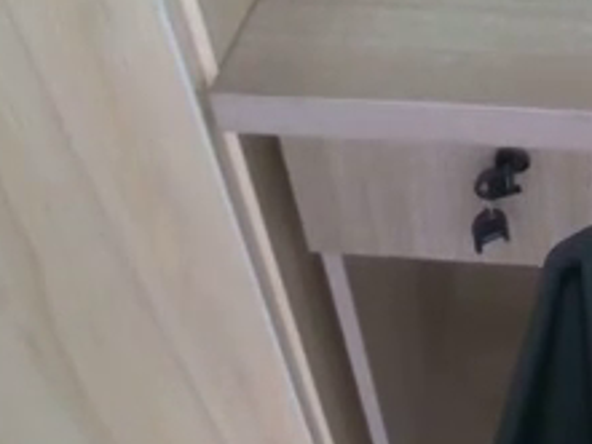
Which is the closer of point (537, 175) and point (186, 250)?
point (537, 175)

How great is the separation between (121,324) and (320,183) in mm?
209

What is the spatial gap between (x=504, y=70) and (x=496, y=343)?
22.44 inches

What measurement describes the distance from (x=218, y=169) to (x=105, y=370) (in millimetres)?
254

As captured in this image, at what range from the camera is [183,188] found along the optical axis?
563 millimetres

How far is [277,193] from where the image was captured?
1.942 feet

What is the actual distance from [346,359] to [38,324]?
9.20 inches

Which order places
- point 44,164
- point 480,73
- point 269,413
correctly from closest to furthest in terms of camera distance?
point 480,73 → point 44,164 → point 269,413

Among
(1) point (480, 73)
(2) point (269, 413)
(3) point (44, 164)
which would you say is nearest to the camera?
(1) point (480, 73)

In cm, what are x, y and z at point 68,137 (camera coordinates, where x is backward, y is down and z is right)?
(-55.6, -4.7, -12.4)

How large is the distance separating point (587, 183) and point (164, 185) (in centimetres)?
25.3

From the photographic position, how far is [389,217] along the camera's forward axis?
1.834 feet

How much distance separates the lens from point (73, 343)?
0.709 m

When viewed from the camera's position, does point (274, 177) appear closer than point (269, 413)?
Yes

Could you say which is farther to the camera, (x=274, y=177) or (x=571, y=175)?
(x=274, y=177)

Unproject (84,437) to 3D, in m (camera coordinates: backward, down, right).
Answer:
(-0.813, 0.188, -0.176)

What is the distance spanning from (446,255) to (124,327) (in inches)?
9.78

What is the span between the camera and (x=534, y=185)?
51.5 cm

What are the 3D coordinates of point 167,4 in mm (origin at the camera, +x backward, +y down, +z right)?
(-481, -108, -60)

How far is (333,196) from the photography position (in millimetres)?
559

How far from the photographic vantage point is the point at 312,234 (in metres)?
0.591

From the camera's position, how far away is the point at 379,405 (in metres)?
0.749

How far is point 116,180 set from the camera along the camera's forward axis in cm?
57.3
